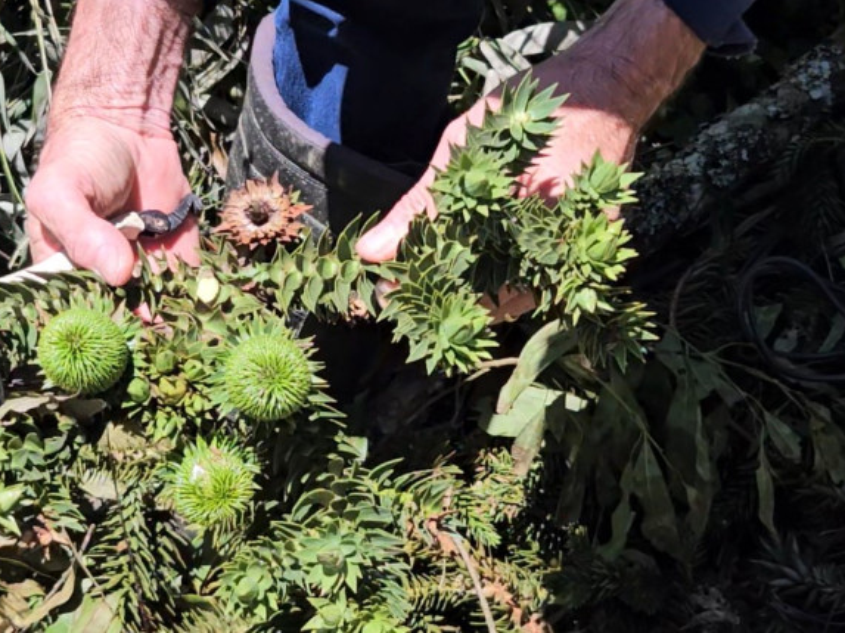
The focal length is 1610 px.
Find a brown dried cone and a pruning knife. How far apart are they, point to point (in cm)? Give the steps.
Brown dried cone: pixel (261, 214), depth ~ 96.2 cm
Pruning knife: pixel (126, 227), depth ~ 105.8 cm
Gap across the image ~ 9.3 cm
Depth gap = 105.8 - 96.2 = 9.6 cm
Distance = sqrt(gap across the image**2 + depth gap**2) = sqrt(9.3**2 + 9.6**2) = 13.4 cm
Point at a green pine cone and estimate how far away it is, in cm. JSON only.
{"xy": [267, 376], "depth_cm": 84.0}
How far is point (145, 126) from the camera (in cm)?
120.9
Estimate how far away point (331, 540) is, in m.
0.871
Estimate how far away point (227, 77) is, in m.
1.464
